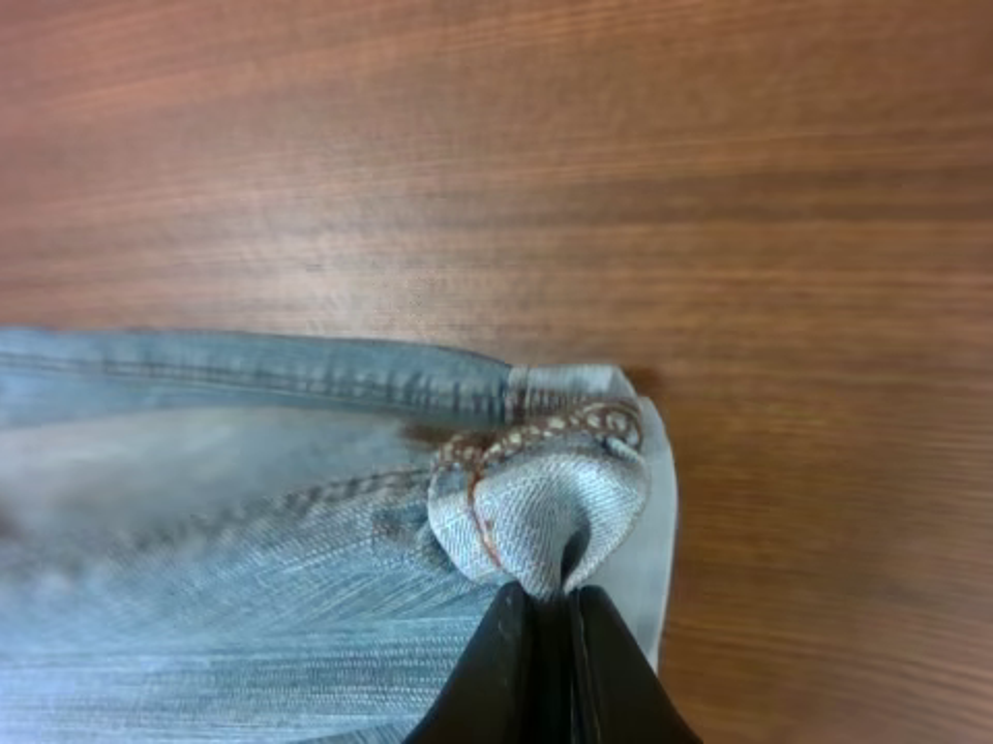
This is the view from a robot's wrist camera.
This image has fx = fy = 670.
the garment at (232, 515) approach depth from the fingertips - 11.4 cm
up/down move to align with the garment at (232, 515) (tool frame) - down by 6.9 cm
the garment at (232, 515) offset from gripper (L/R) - left by 11.4 cm
